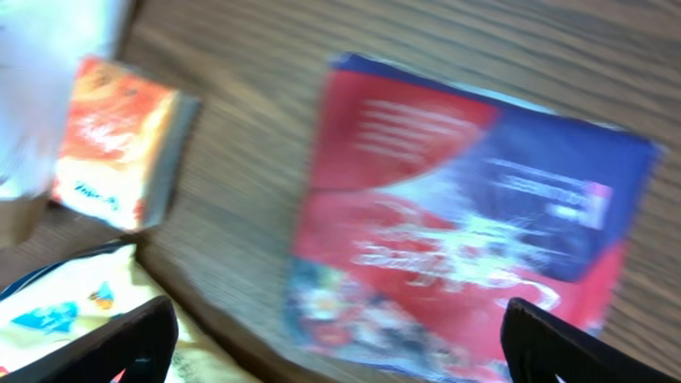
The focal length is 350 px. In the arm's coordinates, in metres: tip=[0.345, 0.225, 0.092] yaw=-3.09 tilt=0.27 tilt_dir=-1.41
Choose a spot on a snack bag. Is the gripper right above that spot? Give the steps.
Snack bag: pixel (476, 190)
Spot straight below the gripper: (340, 262)
Gap right in the image ≈ 0.051 m
Gap up in the image ≈ 0.029 m
Image right, in the arm's axes = (cos(yaw), sin(yaw)) = (cos(-3.09), sin(-3.09)) = (-0.999, -0.052)
Image up, in the arm's axes = (-sin(yaw), cos(yaw)) = (0.052, -0.999)
Move = gap right · image right + gap up · image up = 0.051 · (-0.999, -0.052) + 0.029 · (0.052, -0.999) = (-0.049, -0.032) m
Goal = tip + move = (0.345, 0.225) + (-0.049, -0.032) = (0.296, 0.193) m
Distance to move = √((-0.049)² + (-0.032)²) = 0.059 m
Lined up (within 0.02 m)? 0.059 ≥ 0.02, so no
